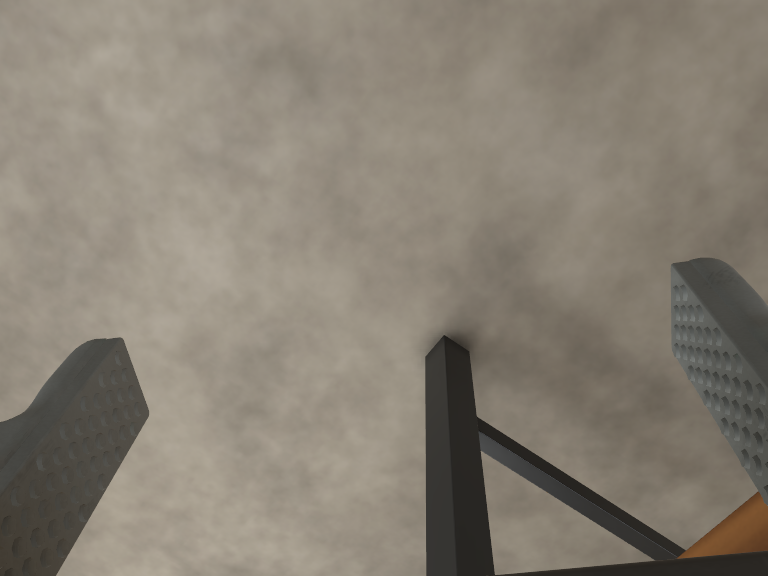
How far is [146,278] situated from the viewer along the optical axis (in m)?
1.343

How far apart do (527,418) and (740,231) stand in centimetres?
51.0

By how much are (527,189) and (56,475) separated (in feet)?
3.840

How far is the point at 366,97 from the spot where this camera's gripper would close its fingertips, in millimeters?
1083

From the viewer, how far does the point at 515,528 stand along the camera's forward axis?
1.547 m

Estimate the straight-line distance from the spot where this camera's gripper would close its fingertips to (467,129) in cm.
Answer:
109.1

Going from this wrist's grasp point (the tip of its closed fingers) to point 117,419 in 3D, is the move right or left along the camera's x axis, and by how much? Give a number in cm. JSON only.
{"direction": "left", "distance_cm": 5.5}

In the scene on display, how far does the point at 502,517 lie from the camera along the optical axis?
5.039ft

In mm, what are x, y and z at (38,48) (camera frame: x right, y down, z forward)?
(-553, -383, 1180)

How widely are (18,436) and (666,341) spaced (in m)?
1.354

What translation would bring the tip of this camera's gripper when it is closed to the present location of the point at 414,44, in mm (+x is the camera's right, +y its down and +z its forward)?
(46, -391, 997)

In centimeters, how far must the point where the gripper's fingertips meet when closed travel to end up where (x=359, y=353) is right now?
124.1

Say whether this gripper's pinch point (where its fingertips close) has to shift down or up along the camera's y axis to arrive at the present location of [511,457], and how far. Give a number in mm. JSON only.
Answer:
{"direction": "down", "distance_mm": 265}

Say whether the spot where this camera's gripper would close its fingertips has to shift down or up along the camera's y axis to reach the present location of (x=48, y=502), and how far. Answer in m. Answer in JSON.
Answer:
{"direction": "down", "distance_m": 0.024}

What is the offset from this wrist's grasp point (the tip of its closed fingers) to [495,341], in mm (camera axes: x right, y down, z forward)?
(204, 88, 1210)

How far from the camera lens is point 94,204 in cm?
128.7

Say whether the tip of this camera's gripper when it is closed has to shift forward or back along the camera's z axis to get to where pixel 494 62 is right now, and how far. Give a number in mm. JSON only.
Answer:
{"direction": "forward", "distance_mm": 1003}

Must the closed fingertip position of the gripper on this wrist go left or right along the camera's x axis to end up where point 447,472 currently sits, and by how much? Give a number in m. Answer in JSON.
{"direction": "right", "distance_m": 0.086}

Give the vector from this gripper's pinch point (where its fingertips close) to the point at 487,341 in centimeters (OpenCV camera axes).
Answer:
(18.9, 8.8, 121.1)

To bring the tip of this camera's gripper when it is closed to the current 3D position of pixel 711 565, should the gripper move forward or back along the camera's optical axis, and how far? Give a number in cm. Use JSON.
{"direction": "back", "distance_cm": 9.2}
